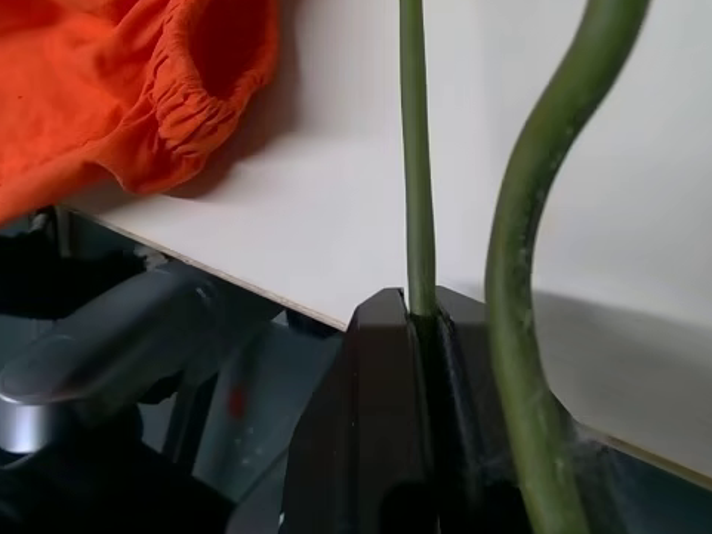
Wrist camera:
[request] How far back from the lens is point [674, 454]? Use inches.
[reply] Around 4.1 in.
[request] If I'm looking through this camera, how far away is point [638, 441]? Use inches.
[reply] Around 4.2 in.
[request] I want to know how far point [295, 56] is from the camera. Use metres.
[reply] Around 0.155 m.
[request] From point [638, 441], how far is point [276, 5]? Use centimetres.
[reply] Around 13.5 cm.
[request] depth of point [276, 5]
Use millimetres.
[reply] Around 155 mm.
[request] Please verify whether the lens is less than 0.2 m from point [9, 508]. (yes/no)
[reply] No.
